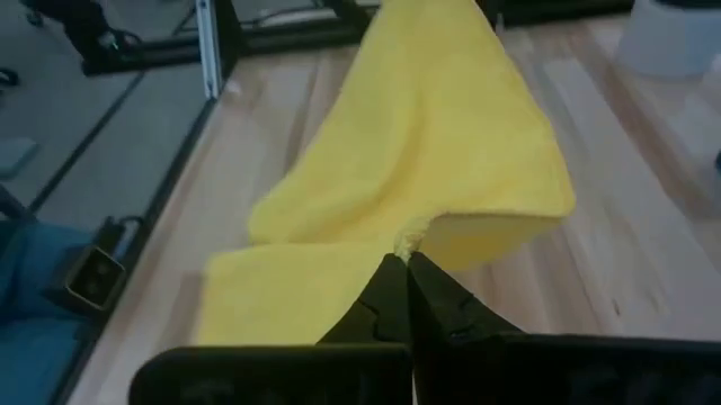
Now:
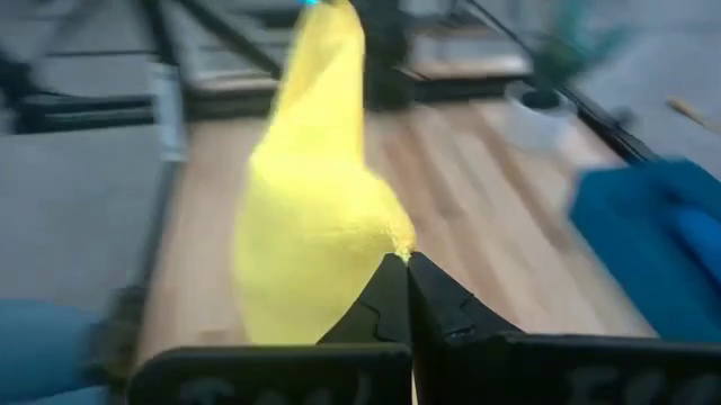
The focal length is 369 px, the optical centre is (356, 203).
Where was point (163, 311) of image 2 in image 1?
[161, 244]
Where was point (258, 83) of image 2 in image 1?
[314, 16]
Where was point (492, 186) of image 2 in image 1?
[592, 126]
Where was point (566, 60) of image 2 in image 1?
out of view
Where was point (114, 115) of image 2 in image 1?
[169, 54]
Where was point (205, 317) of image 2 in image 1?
[197, 255]
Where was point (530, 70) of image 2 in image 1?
out of view
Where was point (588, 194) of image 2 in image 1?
out of view
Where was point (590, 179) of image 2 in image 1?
out of view
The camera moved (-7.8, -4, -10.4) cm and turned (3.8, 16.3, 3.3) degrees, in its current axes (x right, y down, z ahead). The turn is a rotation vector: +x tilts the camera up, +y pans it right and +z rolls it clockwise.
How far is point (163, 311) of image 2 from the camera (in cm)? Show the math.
In image 1: (161, 244)
Lens distortion: small
Corrected for the turn = (161, 244) rotated by (-3.8, -16.3, -3.3) degrees = (-2, 299)
Shift in x = -2 − 163 = -165 px
Pixels from centre = -2 − 356 = -358 px
Depth = (focal length × move right − pixels from centre × move ahead) / shift = (369 × (-7.8) − (-358) × (-10.4)) / (-165) = (-2878.2 − 3723.2) / (-165) = -6601.4 / (-165) = 40.0 cm
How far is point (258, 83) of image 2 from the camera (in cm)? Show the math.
In image 1: (314, 16)
Lens distortion: small
Corrected for the turn = (314, 16) rotated by (-3.8, -16.3, -3.3) degrees = (193, 38)
Shift in x = 193 − 258 = -65 px
Pixels from centre = 193 − 356 = -163 px
Depth = (focal length × move right − pixels from centre × move ahead) / shift = (369 × (-7.8) − (-163) × (-10.4)) / (-65) = (-2878.2 − 1695.2) / (-65) = -4573.4 / (-65) = 70.4 cm
